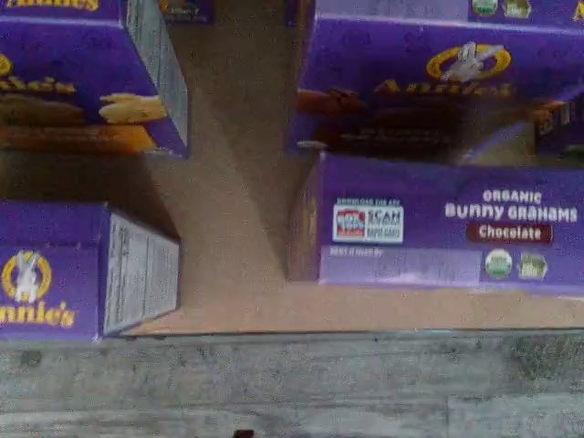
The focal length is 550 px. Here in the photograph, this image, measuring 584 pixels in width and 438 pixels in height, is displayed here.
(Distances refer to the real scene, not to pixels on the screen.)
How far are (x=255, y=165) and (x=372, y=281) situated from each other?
0.730 feet

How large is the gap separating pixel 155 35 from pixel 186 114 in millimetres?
112

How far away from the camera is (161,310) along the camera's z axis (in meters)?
0.305

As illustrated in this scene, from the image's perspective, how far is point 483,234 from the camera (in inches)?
7.60

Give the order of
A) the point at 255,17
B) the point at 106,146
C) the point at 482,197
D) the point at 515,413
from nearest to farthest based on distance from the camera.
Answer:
the point at 482,197, the point at 106,146, the point at 255,17, the point at 515,413

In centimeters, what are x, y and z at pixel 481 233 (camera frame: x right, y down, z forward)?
(6.4, 0.1, 19.3)

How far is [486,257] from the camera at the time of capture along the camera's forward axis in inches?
7.62

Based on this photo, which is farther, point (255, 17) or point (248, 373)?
point (248, 373)

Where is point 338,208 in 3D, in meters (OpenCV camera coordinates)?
(0.013, -0.007, 0.192)

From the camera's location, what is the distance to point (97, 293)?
18.5 cm

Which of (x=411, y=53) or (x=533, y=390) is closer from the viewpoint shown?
(x=411, y=53)

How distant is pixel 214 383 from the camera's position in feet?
1.471

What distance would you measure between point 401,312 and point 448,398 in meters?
0.117

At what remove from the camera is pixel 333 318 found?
1.288ft

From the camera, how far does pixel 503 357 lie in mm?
471

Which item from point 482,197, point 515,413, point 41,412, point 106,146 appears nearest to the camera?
point 482,197

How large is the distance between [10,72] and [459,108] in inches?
8.37

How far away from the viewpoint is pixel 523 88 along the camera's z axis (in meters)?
0.261

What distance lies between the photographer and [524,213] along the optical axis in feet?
0.638

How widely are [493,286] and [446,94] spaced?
11.3 cm

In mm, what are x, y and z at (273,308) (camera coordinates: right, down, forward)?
(-19, 57, 390)

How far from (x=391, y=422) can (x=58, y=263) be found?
0.348 m

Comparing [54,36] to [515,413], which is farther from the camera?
[515,413]
